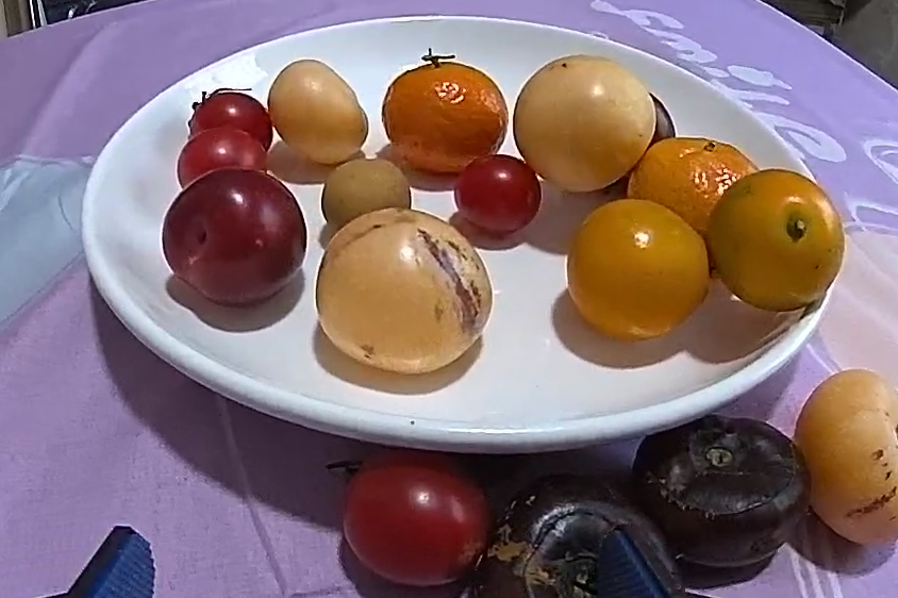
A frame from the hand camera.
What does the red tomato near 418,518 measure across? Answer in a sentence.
From the image, the width of the red tomato near 418,518 is estimated at 30 mm.

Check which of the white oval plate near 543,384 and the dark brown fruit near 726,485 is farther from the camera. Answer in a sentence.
Checking the white oval plate near 543,384 against the dark brown fruit near 726,485, the farther from the camera turns out to be the white oval plate.

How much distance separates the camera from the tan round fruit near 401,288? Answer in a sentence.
The depth of the tan round fruit near 401,288 is 155 mm.

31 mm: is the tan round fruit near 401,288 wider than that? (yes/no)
yes

